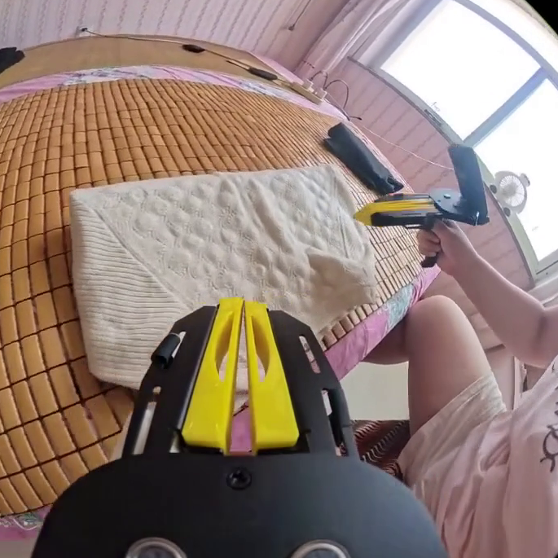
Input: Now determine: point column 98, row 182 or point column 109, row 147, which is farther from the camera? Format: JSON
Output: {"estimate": "point column 109, row 147"}
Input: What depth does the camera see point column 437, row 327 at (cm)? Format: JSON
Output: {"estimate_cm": 46.9}
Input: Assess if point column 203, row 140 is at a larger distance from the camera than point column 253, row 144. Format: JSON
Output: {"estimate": false}
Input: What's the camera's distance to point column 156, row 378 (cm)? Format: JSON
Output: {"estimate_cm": 6.8}
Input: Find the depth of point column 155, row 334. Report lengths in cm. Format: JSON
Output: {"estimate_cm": 19.5}
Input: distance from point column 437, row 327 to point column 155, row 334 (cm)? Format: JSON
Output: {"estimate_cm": 56.9}
